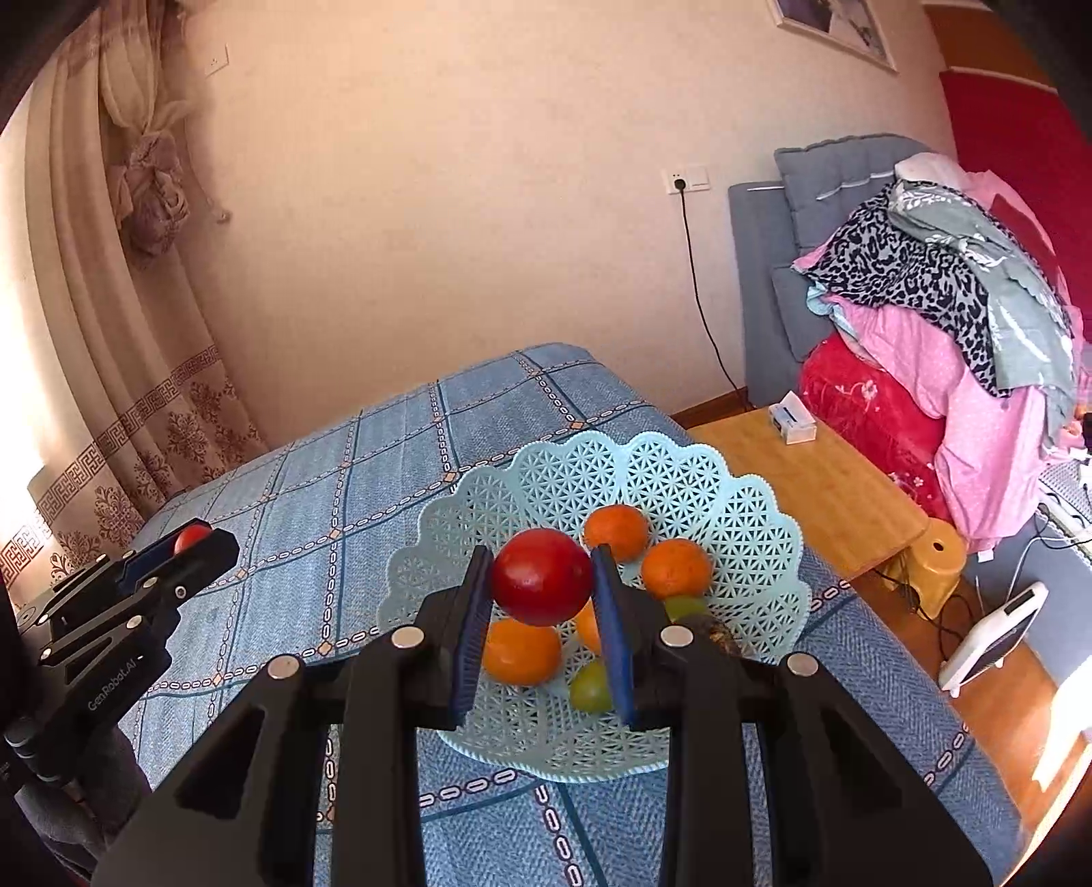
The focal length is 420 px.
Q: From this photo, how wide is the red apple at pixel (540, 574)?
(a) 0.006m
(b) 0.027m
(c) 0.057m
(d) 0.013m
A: (b) 0.027m
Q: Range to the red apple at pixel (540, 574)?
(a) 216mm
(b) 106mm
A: (b) 106mm
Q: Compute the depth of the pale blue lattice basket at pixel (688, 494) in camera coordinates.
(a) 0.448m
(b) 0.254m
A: (b) 0.254m
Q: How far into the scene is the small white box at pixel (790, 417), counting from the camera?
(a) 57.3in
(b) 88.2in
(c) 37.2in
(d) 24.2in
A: (c) 37.2in
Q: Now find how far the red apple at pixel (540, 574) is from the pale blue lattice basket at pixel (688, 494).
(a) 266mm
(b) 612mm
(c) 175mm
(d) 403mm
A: (c) 175mm
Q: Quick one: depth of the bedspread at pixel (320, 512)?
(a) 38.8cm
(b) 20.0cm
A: (a) 38.8cm
